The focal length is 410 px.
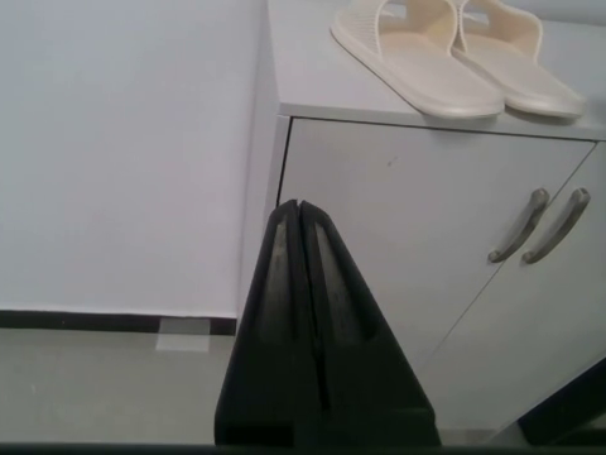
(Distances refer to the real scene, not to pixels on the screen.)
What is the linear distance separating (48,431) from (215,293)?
1.432ft

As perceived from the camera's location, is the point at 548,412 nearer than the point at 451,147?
No

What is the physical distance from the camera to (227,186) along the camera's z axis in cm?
70.4

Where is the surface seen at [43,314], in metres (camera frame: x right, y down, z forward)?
(-0.585, 0.195, 0.865)

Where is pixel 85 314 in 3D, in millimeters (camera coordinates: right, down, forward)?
(-495, 196, 881)

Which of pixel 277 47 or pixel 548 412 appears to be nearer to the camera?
pixel 277 47

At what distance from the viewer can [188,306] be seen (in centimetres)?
92.1

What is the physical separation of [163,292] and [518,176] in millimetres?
730

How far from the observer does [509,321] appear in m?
0.550

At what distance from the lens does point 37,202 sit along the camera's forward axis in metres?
0.676

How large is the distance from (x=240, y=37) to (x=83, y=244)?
19.26 inches

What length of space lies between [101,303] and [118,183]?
1.134 feet

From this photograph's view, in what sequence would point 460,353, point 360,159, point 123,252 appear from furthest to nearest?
point 123,252
point 460,353
point 360,159

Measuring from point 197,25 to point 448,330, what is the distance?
0.519 meters

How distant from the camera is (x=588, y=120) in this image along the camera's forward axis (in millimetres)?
365

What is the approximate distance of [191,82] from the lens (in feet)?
1.904

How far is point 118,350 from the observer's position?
91.3cm

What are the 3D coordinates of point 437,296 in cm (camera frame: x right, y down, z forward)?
(15.4, 8.0, 49.3)

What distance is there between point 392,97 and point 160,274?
65.8 centimetres

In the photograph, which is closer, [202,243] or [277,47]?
[277,47]

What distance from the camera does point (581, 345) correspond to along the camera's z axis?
0.617 meters

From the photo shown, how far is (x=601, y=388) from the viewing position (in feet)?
2.678

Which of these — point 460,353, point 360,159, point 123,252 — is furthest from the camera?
point 123,252
